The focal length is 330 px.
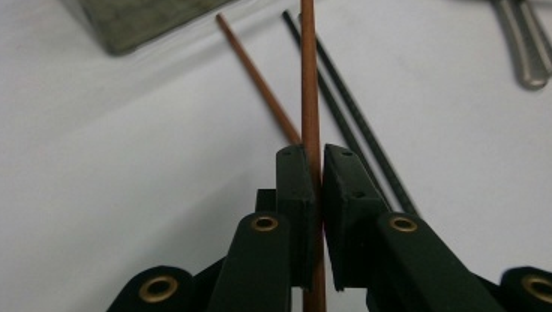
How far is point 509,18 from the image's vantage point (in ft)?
0.738

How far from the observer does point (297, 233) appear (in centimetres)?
7.8

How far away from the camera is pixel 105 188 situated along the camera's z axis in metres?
0.152

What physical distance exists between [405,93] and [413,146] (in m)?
0.036

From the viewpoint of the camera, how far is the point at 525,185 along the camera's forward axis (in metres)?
0.171

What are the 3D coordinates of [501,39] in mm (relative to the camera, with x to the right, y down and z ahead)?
(159, -82, 222)

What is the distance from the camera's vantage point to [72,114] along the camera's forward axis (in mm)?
168

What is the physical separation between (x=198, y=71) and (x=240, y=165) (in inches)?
2.55

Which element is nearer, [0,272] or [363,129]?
[0,272]

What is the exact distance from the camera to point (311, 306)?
85 mm

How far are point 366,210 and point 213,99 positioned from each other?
0.126 m

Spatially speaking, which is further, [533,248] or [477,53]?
[477,53]

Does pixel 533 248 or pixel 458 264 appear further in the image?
pixel 533 248

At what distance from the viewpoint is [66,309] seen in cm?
12.9

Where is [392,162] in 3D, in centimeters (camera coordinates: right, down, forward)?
(6.2, 0.4, 17.1)

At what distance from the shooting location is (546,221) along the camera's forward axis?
0.163 meters

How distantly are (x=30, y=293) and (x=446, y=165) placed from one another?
19.9 cm

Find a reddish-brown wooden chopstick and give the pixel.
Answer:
(311,68)
